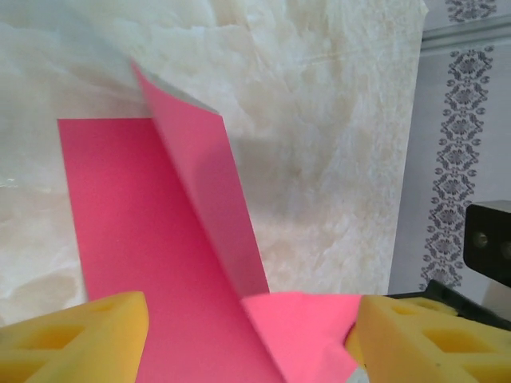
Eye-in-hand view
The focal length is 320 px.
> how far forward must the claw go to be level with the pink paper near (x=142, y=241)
0.073 m
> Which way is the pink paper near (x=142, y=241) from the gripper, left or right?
Left
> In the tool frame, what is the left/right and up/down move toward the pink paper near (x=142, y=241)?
0.060 m to the left, 0.026 m down
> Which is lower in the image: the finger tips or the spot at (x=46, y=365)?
The spot at (x=46, y=365)
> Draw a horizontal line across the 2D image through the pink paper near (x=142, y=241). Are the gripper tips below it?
Yes
